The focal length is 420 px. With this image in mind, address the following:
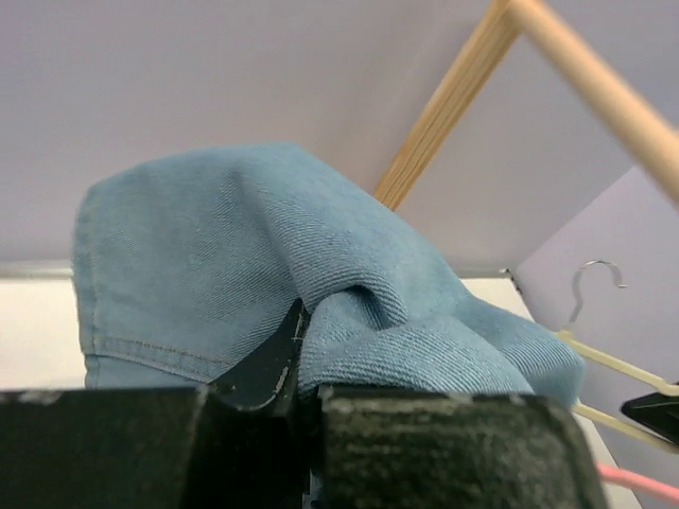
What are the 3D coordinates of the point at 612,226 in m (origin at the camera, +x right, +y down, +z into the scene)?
(0.613, -0.073, 0.920)

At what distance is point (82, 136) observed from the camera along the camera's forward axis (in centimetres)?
50.8

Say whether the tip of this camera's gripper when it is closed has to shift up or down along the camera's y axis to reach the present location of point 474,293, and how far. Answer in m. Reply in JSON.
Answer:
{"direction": "down", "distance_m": 0.065}

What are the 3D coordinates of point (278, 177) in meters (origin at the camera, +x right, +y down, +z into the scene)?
(-0.021, -0.029, 0.147)

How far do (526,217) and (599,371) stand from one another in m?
0.384

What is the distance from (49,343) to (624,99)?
727 millimetres

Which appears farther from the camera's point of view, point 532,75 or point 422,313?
point 532,75

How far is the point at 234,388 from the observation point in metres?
0.072

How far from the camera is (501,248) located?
1031 mm

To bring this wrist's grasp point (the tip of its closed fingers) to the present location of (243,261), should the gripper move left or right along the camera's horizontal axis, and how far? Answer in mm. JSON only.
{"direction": "left", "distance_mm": 28}

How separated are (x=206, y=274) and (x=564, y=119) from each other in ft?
2.445

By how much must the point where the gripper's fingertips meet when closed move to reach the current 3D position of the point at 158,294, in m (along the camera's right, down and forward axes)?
(-0.063, -0.004, 0.008)

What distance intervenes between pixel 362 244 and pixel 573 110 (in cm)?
73.5

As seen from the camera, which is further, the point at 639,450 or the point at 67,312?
the point at 639,450

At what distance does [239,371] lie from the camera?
83 millimetres

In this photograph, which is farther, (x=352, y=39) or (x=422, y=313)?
(x=352, y=39)

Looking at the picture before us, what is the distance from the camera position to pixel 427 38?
20.41 inches

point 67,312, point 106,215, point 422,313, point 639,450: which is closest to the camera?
point 422,313

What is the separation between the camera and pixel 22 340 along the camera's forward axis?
571 mm

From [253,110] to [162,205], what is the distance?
1.365 ft

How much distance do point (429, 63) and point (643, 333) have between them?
2.395 ft

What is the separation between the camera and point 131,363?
0.497 ft

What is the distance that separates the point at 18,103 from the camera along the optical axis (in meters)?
0.456

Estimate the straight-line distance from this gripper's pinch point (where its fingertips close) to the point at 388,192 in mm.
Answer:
498

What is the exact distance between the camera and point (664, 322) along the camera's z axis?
2.709 feet

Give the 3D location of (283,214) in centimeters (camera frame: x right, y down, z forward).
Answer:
(-1.7, -1.4, 13.4)

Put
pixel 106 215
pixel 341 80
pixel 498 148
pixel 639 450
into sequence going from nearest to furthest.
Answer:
1. pixel 106 215
2. pixel 341 80
3. pixel 498 148
4. pixel 639 450
